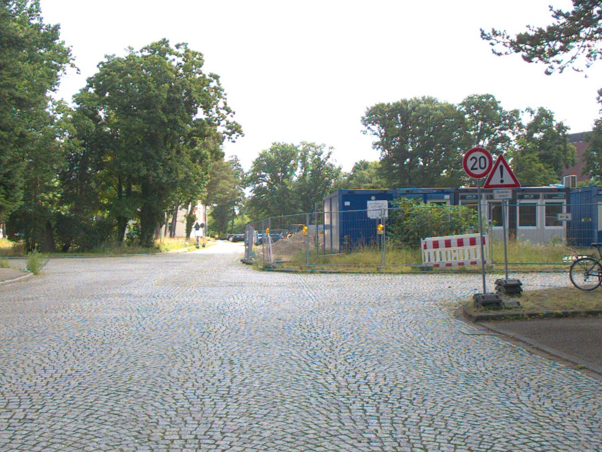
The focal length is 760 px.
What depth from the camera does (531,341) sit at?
11267 mm

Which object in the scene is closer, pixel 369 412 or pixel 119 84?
pixel 369 412

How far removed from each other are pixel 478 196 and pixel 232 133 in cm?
3813

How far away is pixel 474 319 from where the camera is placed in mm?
14115

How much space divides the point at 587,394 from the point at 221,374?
3713 mm

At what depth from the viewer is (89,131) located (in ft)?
193

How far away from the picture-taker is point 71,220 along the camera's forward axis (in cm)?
5980

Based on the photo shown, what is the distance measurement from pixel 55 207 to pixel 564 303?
51.6 metres

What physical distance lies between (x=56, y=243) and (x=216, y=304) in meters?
53.0

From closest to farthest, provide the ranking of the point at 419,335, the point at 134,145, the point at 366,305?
the point at 419,335 → the point at 366,305 → the point at 134,145

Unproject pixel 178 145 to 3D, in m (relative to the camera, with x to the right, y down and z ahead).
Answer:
(-9.79, -6.11, 60.35)

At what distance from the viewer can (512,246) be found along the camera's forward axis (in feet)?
90.2

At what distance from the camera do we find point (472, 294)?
18.4 metres

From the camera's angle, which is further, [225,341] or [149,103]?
[149,103]

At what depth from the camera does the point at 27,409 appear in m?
6.38

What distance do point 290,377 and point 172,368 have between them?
1.39 m

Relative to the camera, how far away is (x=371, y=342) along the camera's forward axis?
10.8 meters

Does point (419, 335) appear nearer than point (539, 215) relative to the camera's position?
Yes

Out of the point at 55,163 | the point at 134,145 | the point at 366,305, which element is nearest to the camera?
the point at 366,305

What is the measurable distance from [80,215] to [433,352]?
54218 millimetres

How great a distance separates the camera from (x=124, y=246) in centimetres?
6340

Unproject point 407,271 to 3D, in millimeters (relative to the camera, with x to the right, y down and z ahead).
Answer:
(3436, 1402, 25054)

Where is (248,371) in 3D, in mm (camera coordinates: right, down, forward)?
(-577, 1509, 8253)
